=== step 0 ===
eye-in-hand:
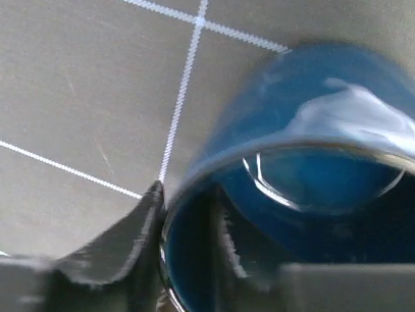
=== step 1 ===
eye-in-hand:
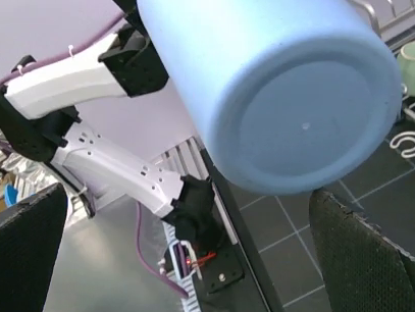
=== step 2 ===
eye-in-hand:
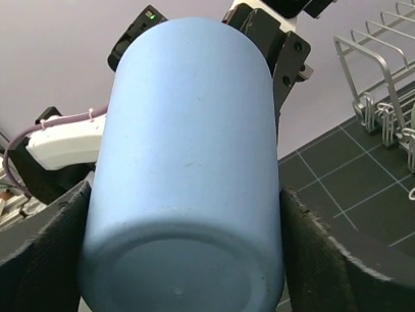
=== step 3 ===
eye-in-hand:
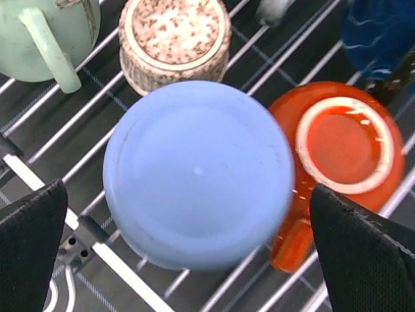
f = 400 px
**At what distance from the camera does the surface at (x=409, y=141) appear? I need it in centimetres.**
31.6cm

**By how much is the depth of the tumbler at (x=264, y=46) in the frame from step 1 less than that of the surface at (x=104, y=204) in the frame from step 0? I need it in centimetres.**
12.5cm

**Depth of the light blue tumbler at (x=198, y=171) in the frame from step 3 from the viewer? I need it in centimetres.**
14.6cm

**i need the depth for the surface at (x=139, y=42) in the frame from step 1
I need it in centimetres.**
38.7cm

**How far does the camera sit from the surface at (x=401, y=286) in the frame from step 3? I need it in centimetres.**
8.8cm

